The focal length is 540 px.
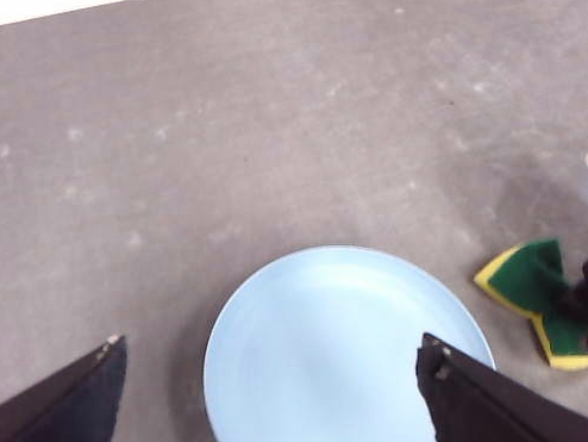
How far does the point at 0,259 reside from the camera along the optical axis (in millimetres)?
438

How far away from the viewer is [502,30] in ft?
2.154

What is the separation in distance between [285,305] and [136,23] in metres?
0.407

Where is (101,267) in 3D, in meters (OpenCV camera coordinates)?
(-0.158, 0.038, 0.439)

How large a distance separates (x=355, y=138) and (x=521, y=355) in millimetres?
250

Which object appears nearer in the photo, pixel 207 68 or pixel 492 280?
pixel 492 280

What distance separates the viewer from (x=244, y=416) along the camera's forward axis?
36.6 cm

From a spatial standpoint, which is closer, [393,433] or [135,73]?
[393,433]

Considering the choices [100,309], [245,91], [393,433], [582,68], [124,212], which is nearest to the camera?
[393,433]

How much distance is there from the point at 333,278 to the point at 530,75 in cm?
35.1

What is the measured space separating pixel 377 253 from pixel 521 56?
344mm

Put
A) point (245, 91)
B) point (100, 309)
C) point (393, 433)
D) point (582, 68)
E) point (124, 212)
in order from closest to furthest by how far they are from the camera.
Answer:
1. point (393, 433)
2. point (100, 309)
3. point (124, 212)
4. point (245, 91)
5. point (582, 68)

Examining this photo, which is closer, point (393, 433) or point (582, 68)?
point (393, 433)

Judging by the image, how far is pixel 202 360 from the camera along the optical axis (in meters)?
0.396

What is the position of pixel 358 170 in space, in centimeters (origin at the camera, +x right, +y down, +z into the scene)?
(6.1, -4.7, 51.6)

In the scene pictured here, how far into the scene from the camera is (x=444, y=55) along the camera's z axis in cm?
62.4

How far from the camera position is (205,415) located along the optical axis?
0.372 meters

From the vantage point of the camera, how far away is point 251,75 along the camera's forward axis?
1.935 ft

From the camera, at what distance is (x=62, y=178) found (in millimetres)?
493

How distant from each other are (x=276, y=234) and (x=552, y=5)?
0.486m

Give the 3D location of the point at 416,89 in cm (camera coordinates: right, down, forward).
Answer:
(12.9, -13.9, 58.7)

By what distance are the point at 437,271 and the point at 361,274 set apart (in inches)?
2.71

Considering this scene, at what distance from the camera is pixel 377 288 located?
42.9 cm
